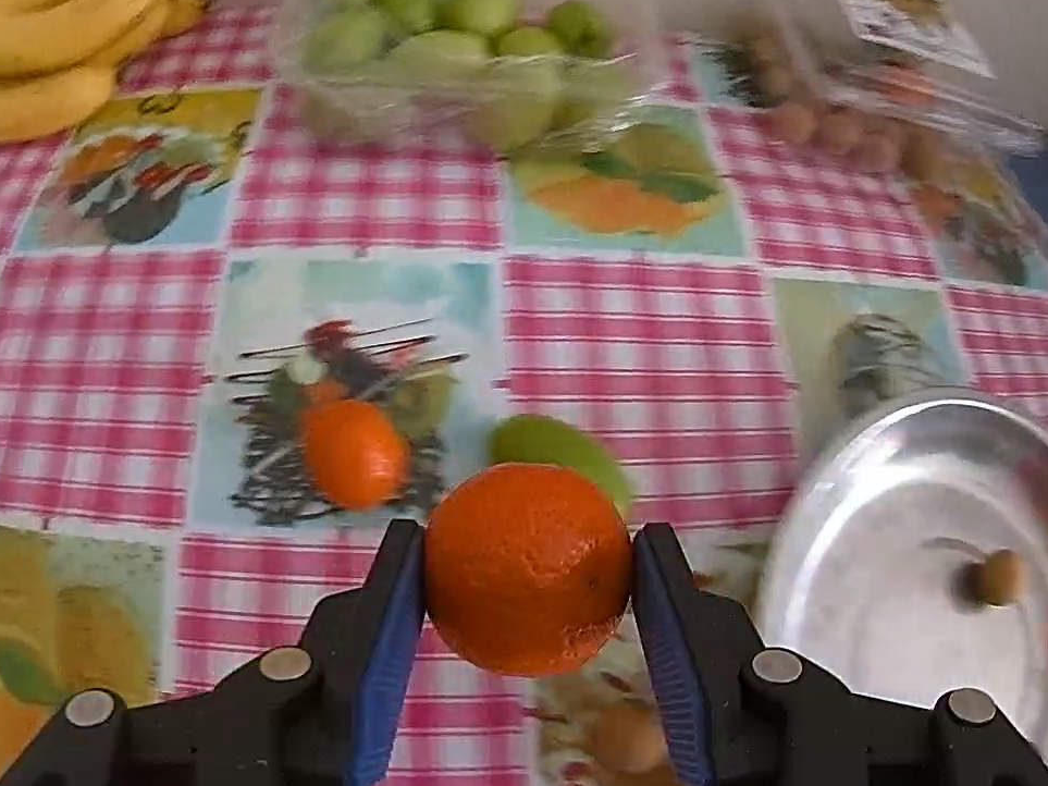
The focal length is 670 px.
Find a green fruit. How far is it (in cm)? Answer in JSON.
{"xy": [525, 438], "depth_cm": 23.0}
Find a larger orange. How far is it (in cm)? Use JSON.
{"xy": [525, 545], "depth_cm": 10.9}
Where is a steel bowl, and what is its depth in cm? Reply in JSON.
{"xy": [936, 481], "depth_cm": 26.7}
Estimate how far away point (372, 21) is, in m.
0.321
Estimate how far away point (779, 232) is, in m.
0.322
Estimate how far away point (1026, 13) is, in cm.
36.6
